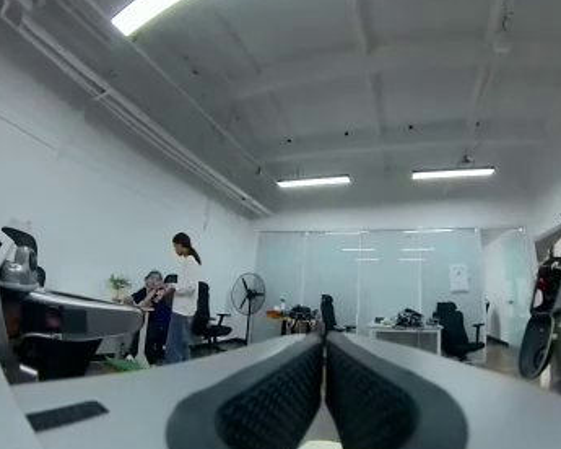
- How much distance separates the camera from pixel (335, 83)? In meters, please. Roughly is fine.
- 2.90 m.
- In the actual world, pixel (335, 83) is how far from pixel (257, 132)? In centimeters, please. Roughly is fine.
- 175 cm.
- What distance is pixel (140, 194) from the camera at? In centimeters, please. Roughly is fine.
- 321 cm.
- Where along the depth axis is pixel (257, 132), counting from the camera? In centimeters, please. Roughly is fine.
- 422 cm.
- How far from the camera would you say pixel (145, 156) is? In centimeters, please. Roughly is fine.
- 328 cm.
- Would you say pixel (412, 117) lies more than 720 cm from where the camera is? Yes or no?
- No.
